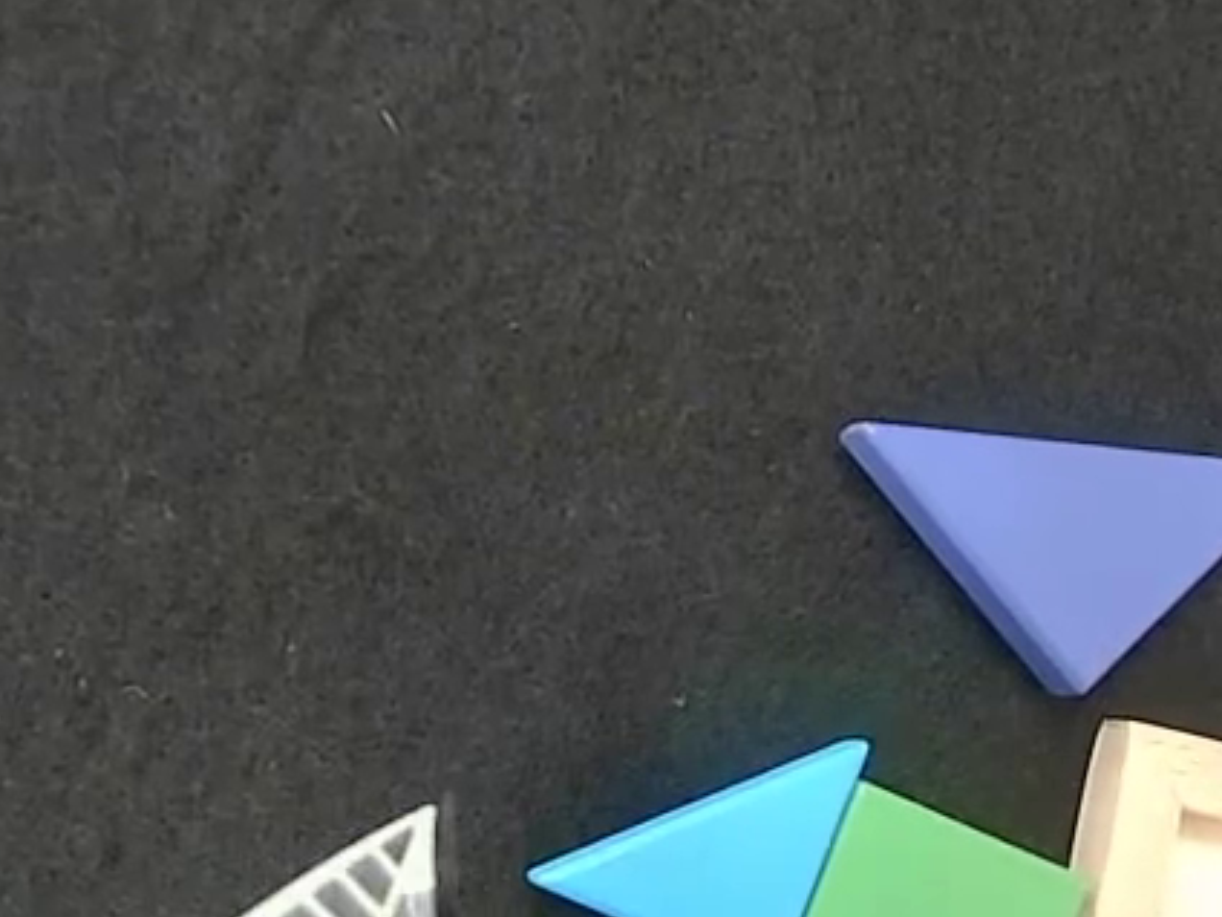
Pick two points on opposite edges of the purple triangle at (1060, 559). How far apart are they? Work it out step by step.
True span ≈ 3.3 cm
Endpoints: (1047, 689), (1073, 442)
Span in pixels = sqrt((1073 - 1047)^2 + (689 - 442)^2) = 248 px
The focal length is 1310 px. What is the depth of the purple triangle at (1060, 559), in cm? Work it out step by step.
Depth = focal length * true span / span in pixels = 1310 * 3.3 / 248 = 17.4 cm
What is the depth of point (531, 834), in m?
0.169
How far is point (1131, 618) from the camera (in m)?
0.175
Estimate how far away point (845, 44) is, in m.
0.180
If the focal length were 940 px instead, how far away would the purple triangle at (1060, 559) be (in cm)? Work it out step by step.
Depth = focal length * true span / span in pixels = 940 * 3.3 / 248 = 12.5 cm
